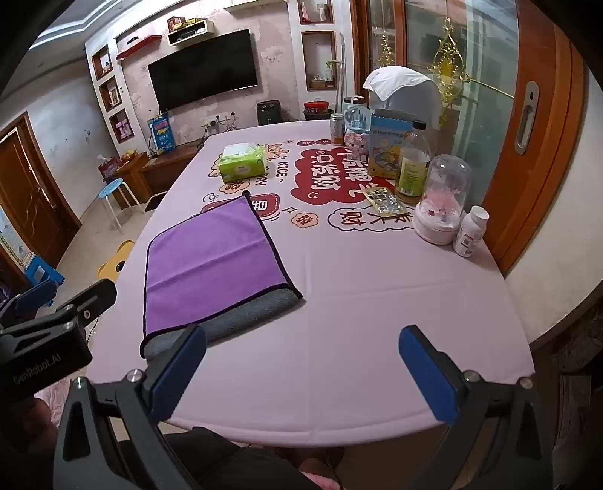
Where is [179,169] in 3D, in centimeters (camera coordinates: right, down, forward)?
(-127.0, -93.5, 200.6)

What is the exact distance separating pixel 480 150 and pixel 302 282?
2.392 feet

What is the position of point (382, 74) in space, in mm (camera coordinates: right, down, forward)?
(272, -636, 564)

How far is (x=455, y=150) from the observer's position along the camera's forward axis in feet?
2.17

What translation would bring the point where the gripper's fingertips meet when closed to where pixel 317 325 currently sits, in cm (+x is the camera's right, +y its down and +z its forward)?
(2.1, 6.4, 21.3)

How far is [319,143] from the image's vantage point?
2.534 ft

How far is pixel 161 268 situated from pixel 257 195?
304 millimetres

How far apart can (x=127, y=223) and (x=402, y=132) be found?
257.6 cm

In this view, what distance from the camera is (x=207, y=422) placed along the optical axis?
24.9cm

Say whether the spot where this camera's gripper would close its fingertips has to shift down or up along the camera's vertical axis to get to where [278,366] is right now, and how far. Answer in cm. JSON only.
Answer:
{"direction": "down", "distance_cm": 11.7}

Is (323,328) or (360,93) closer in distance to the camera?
(323,328)

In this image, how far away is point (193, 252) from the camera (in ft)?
1.51

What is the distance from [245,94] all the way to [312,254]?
221.7 cm

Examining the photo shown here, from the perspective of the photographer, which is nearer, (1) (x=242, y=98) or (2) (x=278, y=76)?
(2) (x=278, y=76)

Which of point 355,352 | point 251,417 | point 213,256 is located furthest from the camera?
point 213,256

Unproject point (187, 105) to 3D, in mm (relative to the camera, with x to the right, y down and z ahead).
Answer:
(-1221, -1636, 1815)

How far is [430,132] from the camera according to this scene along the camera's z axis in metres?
0.57

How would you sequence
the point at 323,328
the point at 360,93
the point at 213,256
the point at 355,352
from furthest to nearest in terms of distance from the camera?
the point at 360,93 > the point at 213,256 > the point at 323,328 > the point at 355,352

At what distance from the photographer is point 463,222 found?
1.195ft

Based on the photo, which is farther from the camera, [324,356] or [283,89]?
[283,89]

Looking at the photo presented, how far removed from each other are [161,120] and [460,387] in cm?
285.4

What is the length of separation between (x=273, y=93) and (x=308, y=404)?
2.41 metres

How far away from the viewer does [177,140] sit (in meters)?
2.11

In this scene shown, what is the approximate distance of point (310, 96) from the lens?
5.862ft

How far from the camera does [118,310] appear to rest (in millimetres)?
380

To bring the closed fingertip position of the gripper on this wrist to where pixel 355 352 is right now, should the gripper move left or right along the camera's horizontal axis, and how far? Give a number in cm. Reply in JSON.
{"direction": "right", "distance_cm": 7.5}

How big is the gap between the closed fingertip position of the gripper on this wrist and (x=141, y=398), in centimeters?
9.5
